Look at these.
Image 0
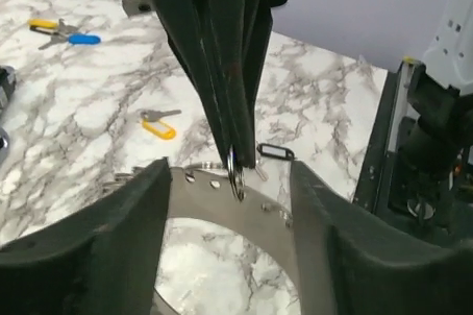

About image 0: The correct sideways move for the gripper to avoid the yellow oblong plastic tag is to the right.
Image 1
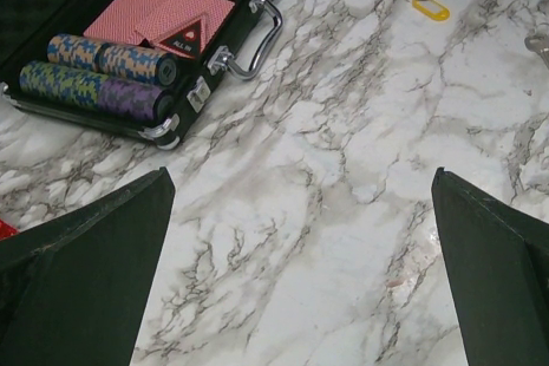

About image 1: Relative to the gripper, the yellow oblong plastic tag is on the right.
